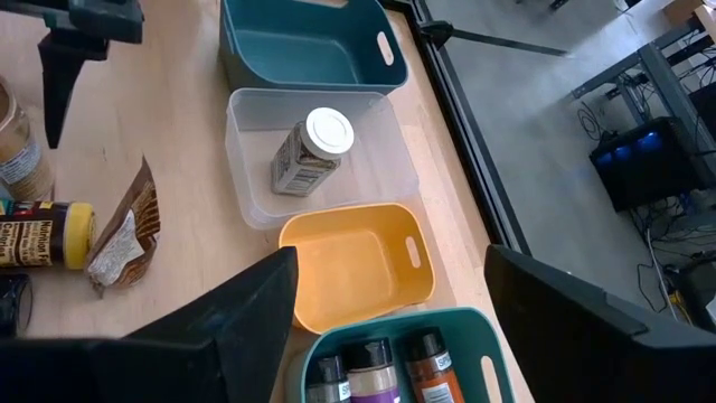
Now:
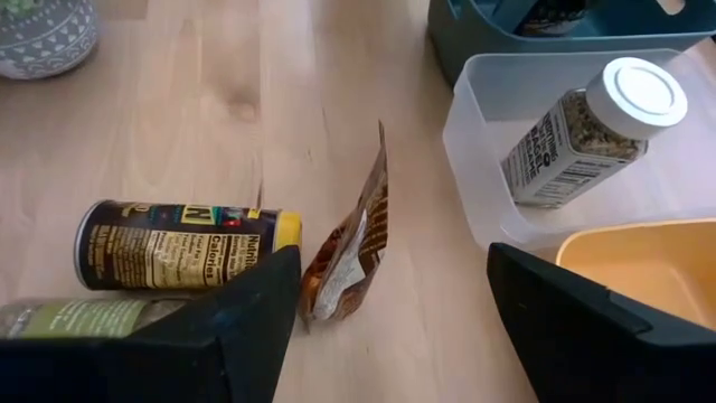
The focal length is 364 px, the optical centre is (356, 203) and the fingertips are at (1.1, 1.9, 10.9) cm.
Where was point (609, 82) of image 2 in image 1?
[309, 126]
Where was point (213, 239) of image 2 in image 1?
[4, 225]
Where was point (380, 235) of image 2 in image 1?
[154, 223]
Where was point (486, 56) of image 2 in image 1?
[247, 90]
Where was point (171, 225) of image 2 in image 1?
out of view
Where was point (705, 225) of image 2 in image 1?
[389, 206]
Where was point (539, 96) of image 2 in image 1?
[291, 117]
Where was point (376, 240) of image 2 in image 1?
[150, 227]
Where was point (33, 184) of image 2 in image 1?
out of view
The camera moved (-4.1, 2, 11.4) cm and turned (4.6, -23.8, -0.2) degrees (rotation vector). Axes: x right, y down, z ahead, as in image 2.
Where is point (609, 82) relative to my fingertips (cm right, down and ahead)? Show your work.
In image 1: (309, 126)
Lens distortion: small
With the camera's turn undone = (309, 126) rotated by (-4.6, 23.8, 0.2) degrees = (463, 155)
Shift in x = 463 − 609 = -146 px
Pixels from centre = 463 − 356 = 107 px
Depth = (focal length × move right − pixels from centre × move ahead) ÷ shift = (364 × (-4.1) − 107 × 11.4) ÷ (-146) = (-1492.4 − 1219.8) ÷ (-146) = -2712.2 ÷ (-146) = 18.6 cm
Right of the camera ≈ 13.1 cm
Down from the camera ≈ -6.3 cm
Offset = (right, down, depth) − fingertips = (13.1, -6.3, 18.6) − (1.1, 1.9, 10.9) = (12.0, -8.2, 7.7) cm
Between the fingers? no
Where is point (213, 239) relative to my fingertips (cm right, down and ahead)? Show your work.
In image 1: (4, 225)
Lens distortion: small
With the camera's turn undone = (4, 225) rotated by (-4.6, 23.8, 0.2) degrees = (220, 246)
Shift in x = 220 − 213 = 7 px, too small to triangulate
Depth by eye ≈ 18.9 cm
Right of the camera = (x − centre x) × depth ÷ focal length = (213 − 356) × 18.9 ÷ 364 = -7.4 cm
Down from the camera = (y − centre y) × depth ÷ focal length = (239 − 203) × 18.9 ÷ 364 = 1.9 cm
Offset = (right, down, depth) − fingertips = (-7.4, 1.9, 18.9) − (1.1, 1.9, 10.9) = (-8.5, 0.0, 8.0) cm
Between the fingers? no
